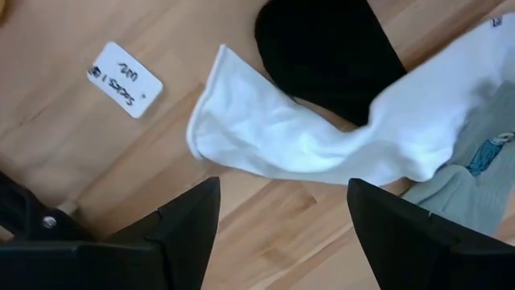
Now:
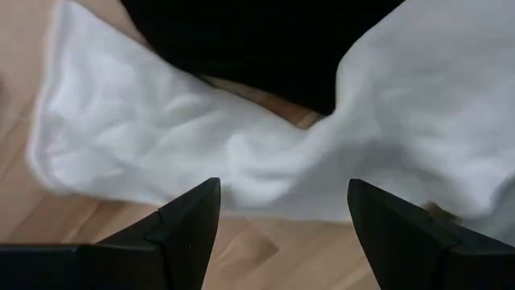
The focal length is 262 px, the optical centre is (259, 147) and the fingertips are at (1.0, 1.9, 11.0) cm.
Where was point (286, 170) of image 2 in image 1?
[335, 154]
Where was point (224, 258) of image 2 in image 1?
[284, 207]
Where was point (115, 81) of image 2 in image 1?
[245, 95]
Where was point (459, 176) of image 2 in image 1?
[421, 161]
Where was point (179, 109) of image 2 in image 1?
[278, 114]
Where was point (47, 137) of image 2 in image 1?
[197, 124]
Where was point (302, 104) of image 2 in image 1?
[347, 119]
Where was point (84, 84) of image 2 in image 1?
[227, 95]
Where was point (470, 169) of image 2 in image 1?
[426, 158]
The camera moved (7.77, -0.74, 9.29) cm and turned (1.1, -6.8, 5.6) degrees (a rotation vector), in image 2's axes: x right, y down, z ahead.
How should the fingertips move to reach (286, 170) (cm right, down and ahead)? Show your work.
In image 1: (335, 154)
Lens distortion: small
Corrected for the turn = (335, 154) rotated by (-1.1, 6.8, -5.6) degrees = (371, 150)
Disparity in x = 371 - 286 = 85 px
Pixels from centre = 371 - 259 = 112 px
Depth = (focal length × move right - pixels from centre × move ahead) / disparity = (262 × 7.77 - 112 × 9.29) / 85 = (2035.74 - 1040.48) / 85 = 995.26 / 85 = 11.7 cm
Right of the camera = (x - centre x) × depth / focal length = (286 - 259) × 11.7 / 262 = 1.2 cm
Down from the camera = (y - centre y) × depth / focal length = (170 - 147) × 11.7 / 262 = 1.0 cm
Offset = (right, down, depth) - fingertips = (1.2, 1.0, 11.7) - (1.0, 1.9, 11.0) = (0.2, -0.9, 0.7) cm
Is that point where the fingertips would close? maybe
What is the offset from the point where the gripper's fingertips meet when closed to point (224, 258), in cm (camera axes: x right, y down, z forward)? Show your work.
In image 1: (284, 207)
Lens distortion: small
Corrected for the turn = (284, 207) rotated by (-1.1, 6.8, -5.6) degrees = (322, 209)
Disparity in x = 322 - 224 = 98 px
Pixels from centre = 322 - 259 = 63 px
Depth = (focal length × move right - pixels from centre × move ahead) / disparity = (262 × 7.77 - 63 × 9.29) / 98 = (2035.74 - 585.27) / 98 = 1450.47 / 98 = 14.8 cm
Right of the camera = (x - centre x) × depth / focal length = (224 - 259) × 14.8 / 262 = -2.0 cm
Down from the camera = (y - centre y) × depth / focal length = (258 - 147) × 14.8 / 262 = 6.3 cm
Offset = (right, down, depth) - fingertips = (-2.0, 6.3, 14.8) - (1.0, 1.9, 11.0) = (-3.0, 4.4, 3.8) cm
Is that point where the fingertips would close? no
